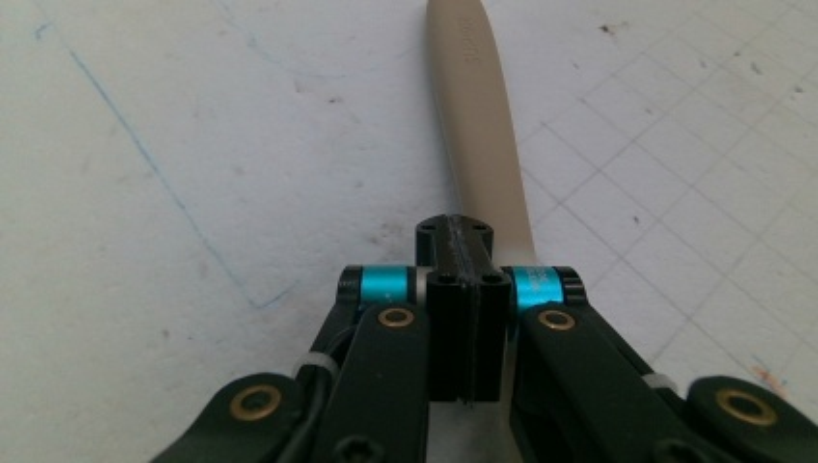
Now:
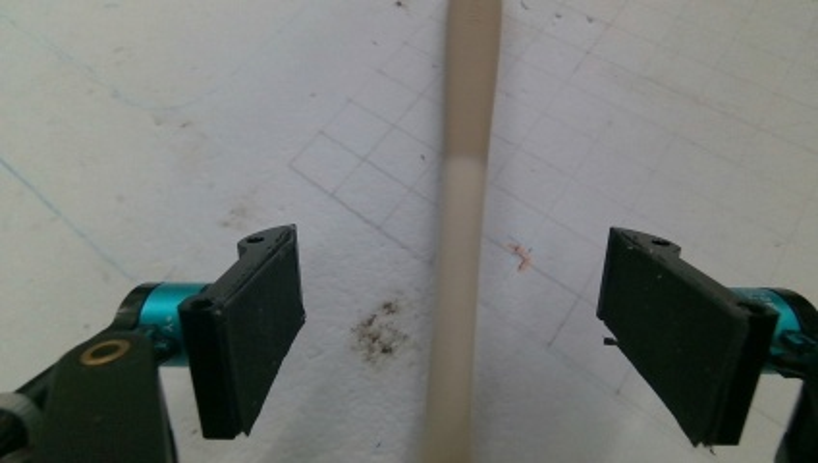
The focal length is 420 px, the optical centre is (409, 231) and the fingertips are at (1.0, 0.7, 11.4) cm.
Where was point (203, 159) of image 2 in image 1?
[352, 148]
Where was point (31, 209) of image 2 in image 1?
[123, 155]
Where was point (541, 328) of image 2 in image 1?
out of view
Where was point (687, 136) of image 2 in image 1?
out of view
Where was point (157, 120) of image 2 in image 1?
[299, 86]
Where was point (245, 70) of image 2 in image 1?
[416, 56]
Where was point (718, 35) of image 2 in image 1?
out of view
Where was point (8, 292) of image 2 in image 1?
[72, 256]
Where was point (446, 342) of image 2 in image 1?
out of view
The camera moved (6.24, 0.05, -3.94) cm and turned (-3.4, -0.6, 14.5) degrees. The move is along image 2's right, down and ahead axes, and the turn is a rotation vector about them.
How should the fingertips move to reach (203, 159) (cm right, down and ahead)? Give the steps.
Same point in image 1: (352, 148)
Lens distortion: small
Corrected for the turn = (352, 148) rotated by (3.4, 0.6, -14.5) degrees = (333, 139)
Disparity in x = 333 - 203 = 130 px
Pixels from centre = 333 - 409 = -76 px
Depth = (focal length * move right - pixels from centre * move ahead) / disparity = (420 * 6.24 - (-76) * (-3.94)) / 130 = (2620.8 - 299.44) / 130 = 2321.36 / 130 = 17.9 cm
Right of the camera = (x - centre x) * depth / focal length = (203 - 409) * 17.9 / 420 = -8.8 cm
Down from the camera = (y - centre y) * depth / focal length = (159 - 231) * 17.9 / 420 = -3.1 cm
From the fingertips = (right, down, depth) - fingertips = (-8.8, -3.1, 17.9) - (1.0, 0.7, 11.4) = (-9.8, -3.8, 6.5) cm
Is that point where the fingertips would close? no
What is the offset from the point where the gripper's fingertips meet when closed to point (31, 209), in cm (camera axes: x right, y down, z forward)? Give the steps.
Same point in image 1: (123, 155)
Lens distortion: small
Corrected for the turn = (123, 155) rotated by (3.4, 0.6, -14.5) degrees = (114, 204)
Disparity in x = 114 - 31 = 83 px
Pixels from centre = 114 - 409 = -295 px
Depth = (focal length * move right - pixels from centre * move ahead) / disparity = (420 * 6.24 - (-295) * (-3.94)) / 83 = (2620.8 - 1162.3) / 83 = 1458.5 / 83 = 17.6 cm
Right of the camera ≈ -16.0 cm
Down from the camera ≈ -0.9 cm
From the fingertips = (right, down, depth) - fingertips = (-16.0, -0.9, 17.6) - (1.0, 0.7, 11.4) = (-17.0, -1.6, 6.2) cm
Is that point where the fingertips would close? no
